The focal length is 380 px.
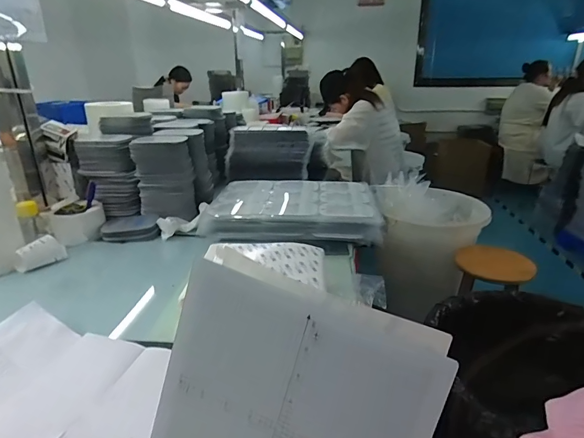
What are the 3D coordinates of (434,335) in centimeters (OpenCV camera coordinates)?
(9.1, 7.4, 24.2)

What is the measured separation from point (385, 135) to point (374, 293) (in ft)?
5.50

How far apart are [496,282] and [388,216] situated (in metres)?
0.49

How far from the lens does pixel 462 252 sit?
1.59 meters

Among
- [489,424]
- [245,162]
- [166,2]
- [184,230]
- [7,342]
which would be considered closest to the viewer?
[7,342]

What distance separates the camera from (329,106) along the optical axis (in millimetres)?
2279

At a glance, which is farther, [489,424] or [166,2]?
[166,2]

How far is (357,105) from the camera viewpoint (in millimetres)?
2146

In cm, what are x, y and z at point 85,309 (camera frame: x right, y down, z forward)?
(-47.4, 20.8, 88.0)

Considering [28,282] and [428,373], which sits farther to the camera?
[28,282]

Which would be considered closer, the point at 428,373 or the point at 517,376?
the point at 428,373

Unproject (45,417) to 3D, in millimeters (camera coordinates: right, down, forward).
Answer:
(-284, 229, 444)

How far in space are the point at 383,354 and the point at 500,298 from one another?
0.99 metres

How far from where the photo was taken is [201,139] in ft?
3.56

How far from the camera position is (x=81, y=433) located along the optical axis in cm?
42.4

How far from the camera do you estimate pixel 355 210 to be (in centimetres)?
91.6

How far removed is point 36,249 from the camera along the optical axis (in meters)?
0.80

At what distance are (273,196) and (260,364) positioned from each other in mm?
777

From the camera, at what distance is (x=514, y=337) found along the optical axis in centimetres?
104.6

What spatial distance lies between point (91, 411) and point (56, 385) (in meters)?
0.07

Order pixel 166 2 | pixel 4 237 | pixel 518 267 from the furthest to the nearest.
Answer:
pixel 166 2, pixel 518 267, pixel 4 237

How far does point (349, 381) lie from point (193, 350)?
4.52 inches

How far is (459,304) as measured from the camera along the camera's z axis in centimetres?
105.3
